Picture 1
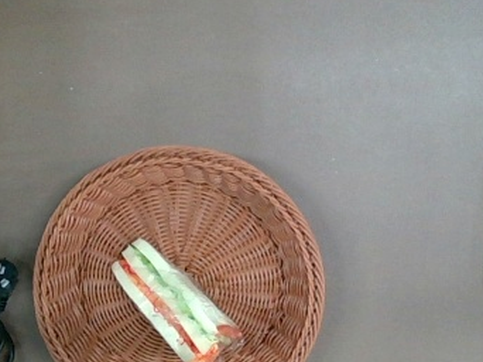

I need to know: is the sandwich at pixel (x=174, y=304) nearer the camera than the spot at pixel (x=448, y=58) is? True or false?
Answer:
True
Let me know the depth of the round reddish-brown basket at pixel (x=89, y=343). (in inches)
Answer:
22 inches
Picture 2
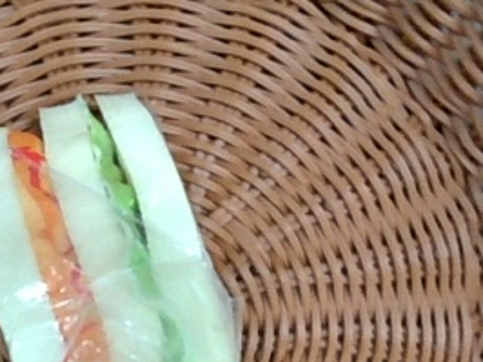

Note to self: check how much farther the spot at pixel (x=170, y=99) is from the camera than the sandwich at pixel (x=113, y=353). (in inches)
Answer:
3 inches
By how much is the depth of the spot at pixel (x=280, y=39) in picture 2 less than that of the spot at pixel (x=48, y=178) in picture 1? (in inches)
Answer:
14 inches
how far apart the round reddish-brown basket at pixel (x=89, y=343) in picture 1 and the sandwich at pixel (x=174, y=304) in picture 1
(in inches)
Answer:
5 inches
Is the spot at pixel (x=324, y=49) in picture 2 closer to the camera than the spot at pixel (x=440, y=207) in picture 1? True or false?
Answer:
True
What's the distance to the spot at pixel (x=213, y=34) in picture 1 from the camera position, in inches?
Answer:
23 inches
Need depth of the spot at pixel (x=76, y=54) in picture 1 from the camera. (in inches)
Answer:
23 inches
